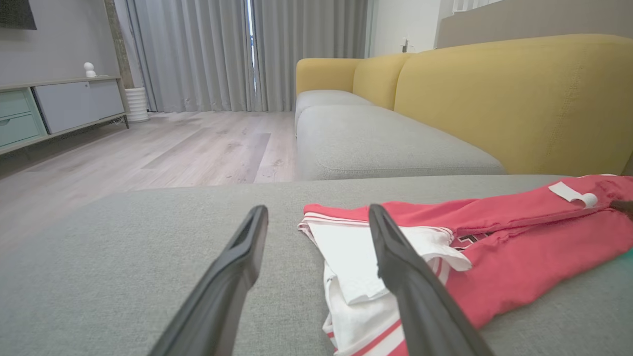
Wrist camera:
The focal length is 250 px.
Operator: What is the distance between the camera and point <54, 10>? Give it in millimeters. Answer in JSON.
Robot: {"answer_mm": 2065}
Operator: depth check: point <216, 166> vs point <116, 287>, which is farther
Answer in JSON.
Robot: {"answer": "point <216, 166>"}
Operator: distance from point <232, 18> to point <116, 287>? Give it in millimeters. Answer in JSON.
Robot: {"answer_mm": 3748}
Operator: checking depth order, point <472, 66> or point <232, 18> nearer the camera? Answer in JSON.
Robot: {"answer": "point <472, 66>"}
Operator: How far does point <146, 273> lie from the point of view of this shot? Give it in millimeters. Answer in JSON.
Robot: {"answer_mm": 241}
Operator: If I'm looking through this camera, how far away is point <394, 160>? Give it in millimeters. Answer in JSON.
Robot: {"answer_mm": 667}
